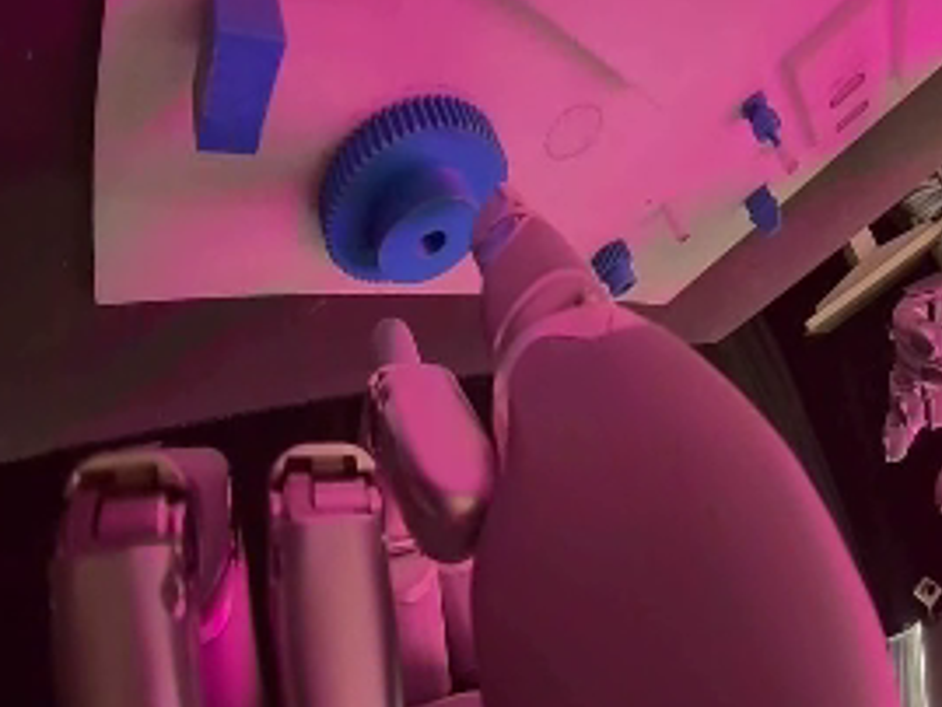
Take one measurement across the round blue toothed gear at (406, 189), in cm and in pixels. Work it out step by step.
Actual size ≈ 5.1 cm
Endpoints: (361, 277), (453, 100)
Size in pixels = √((453 − 361)² + (277 − 100)²) = 199 px
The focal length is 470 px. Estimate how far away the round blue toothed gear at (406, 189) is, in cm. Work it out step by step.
Distance from the camera = focal length × actual size / size in pixels = 470 × 5.1 / 199 = 12.0 cm
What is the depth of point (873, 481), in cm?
222.6
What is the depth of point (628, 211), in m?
0.229
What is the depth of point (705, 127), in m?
0.191
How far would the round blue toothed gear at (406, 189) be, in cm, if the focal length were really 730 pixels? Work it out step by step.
Distance from the camera = focal length × actual size / size in pixels = 730 × 5.1 / 199 = 18.7 cm
